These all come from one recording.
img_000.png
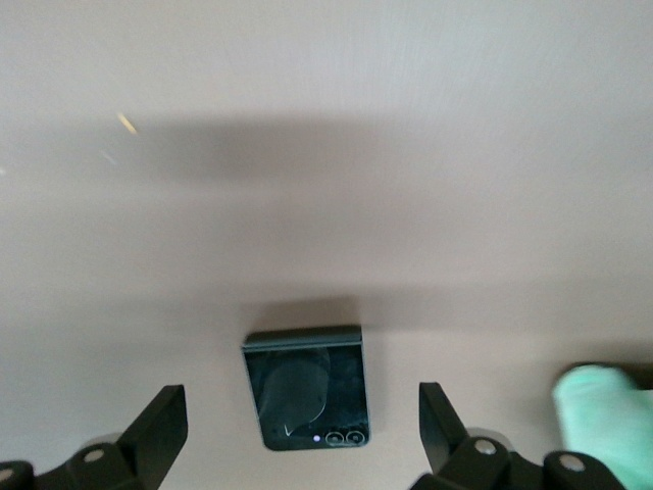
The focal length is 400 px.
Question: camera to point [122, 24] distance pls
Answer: 19.1cm.

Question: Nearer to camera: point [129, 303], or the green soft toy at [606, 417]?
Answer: The green soft toy at [606, 417].

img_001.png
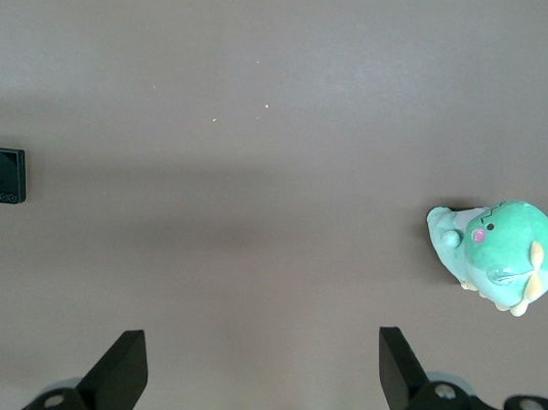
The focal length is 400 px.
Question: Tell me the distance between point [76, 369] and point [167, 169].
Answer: 39.1cm.

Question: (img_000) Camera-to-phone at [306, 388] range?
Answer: 24.0cm.

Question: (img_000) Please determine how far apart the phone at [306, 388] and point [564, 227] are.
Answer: 17.5cm.

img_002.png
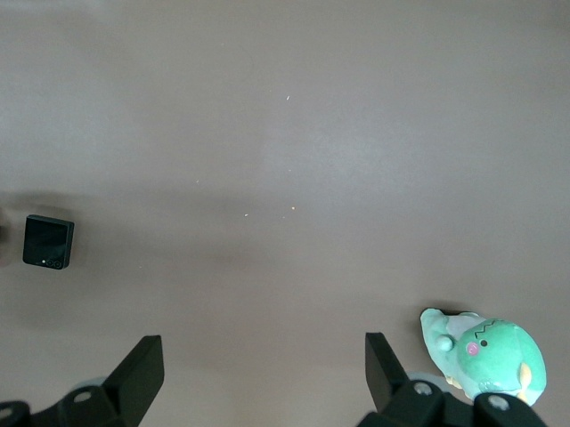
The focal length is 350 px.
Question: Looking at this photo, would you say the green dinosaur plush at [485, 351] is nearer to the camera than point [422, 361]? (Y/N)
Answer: Y.

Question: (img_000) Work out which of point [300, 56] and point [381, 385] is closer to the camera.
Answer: Point [300, 56].

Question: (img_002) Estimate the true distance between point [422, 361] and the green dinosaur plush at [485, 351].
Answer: 18.7cm.

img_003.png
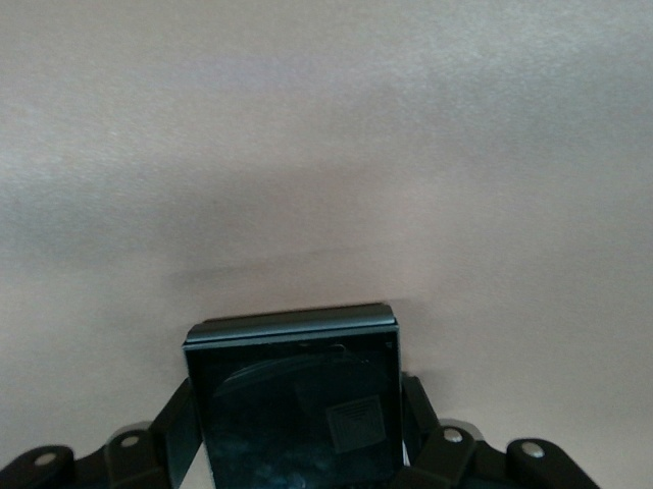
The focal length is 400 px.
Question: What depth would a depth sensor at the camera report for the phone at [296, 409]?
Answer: 13.2cm.

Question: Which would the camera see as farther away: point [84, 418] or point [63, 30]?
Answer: Point [84, 418].

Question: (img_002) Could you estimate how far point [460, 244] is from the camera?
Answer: 58.9cm.

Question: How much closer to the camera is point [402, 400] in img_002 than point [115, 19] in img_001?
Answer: 46.2cm.

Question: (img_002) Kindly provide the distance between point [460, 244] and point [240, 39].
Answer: 50.0cm.

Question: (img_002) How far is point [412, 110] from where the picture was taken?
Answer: 56.3cm.

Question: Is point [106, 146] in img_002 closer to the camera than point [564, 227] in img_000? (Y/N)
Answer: N.

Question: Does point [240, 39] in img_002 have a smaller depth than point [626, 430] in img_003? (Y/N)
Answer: N.

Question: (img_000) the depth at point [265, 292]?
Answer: 23.7cm.

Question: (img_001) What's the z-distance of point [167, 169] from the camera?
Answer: 60.6cm.

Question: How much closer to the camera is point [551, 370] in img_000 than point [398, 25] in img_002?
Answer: 29.8cm.

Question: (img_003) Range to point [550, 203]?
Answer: 13.8cm.

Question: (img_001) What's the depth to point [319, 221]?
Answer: 61.0cm.

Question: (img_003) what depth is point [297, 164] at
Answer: 13.3cm.

